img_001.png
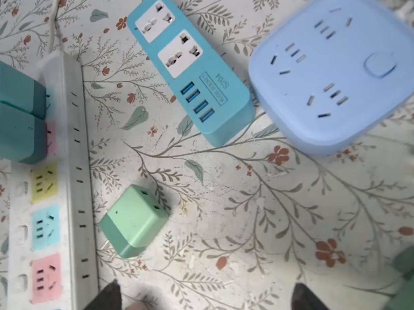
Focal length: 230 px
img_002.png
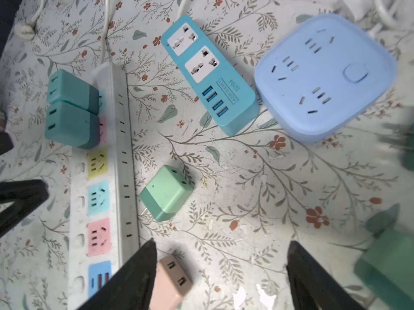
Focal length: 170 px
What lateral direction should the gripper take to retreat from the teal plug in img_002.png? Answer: Right
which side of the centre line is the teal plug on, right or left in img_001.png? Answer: Left
